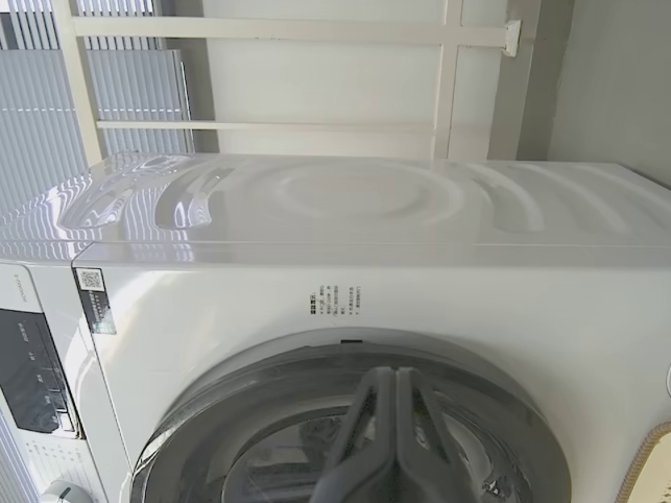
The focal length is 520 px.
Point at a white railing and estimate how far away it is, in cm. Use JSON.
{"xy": [451, 36], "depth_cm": 111.8}
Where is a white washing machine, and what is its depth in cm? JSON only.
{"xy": [192, 293], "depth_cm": 42.8}
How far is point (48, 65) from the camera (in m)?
1.14
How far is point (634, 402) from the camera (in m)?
0.54
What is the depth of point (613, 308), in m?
0.48
